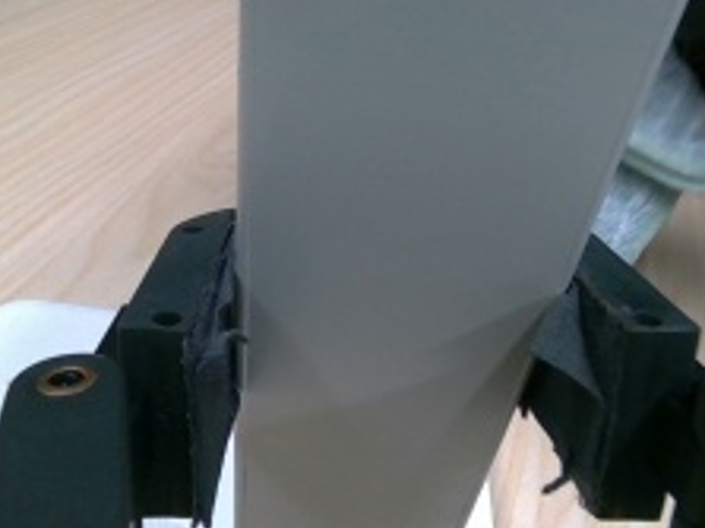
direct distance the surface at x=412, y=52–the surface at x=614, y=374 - 4.1 centimeters
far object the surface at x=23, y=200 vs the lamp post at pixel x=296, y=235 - can't see any lamp post
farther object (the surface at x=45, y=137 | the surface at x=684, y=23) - the surface at x=45, y=137
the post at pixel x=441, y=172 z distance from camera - 7.6 centimeters
